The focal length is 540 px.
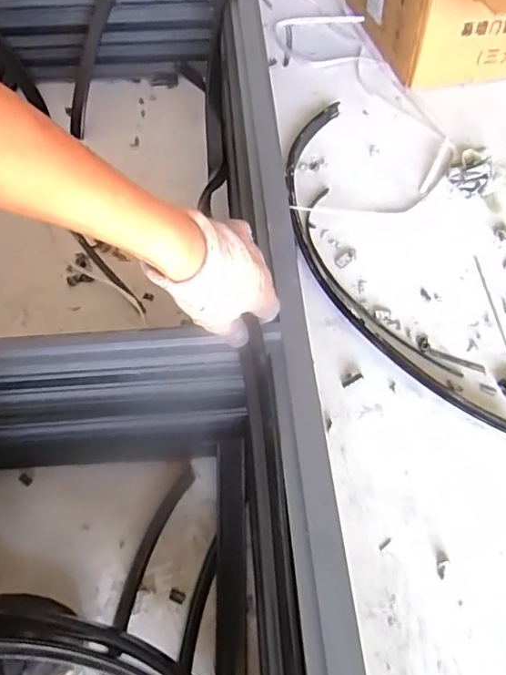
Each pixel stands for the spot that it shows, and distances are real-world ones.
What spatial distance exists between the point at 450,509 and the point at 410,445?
0.299 feet

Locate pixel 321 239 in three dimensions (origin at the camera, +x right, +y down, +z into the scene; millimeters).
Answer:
(117, -167, 927)

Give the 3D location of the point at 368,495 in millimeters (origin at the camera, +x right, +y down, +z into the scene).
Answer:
(141, 193, 650)

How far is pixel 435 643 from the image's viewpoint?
54.8 cm

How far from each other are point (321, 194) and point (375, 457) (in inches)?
20.63

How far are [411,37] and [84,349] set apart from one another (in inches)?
42.76

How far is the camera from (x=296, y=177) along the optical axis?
3.376 feet

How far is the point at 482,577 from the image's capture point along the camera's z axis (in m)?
0.572

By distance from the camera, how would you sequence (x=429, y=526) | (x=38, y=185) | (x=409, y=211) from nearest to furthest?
(x=38, y=185) → (x=429, y=526) → (x=409, y=211)

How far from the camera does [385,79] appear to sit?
4.101 ft

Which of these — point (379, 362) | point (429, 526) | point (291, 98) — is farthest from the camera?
point (291, 98)

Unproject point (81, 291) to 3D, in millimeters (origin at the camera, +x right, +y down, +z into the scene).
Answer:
(-270, -71, 855)

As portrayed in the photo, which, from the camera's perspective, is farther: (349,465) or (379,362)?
(379,362)

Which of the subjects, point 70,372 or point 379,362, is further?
point 379,362

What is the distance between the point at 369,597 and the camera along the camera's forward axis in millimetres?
578

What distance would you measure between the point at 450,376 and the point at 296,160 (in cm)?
53.1

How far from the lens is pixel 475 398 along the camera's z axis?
725mm

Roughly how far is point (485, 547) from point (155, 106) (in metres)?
1.072

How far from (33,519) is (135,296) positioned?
0.355 meters

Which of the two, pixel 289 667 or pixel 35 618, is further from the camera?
pixel 35 618

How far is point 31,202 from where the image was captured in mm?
313

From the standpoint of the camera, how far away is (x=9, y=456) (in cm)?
63.5

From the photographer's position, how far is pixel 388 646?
548 mm
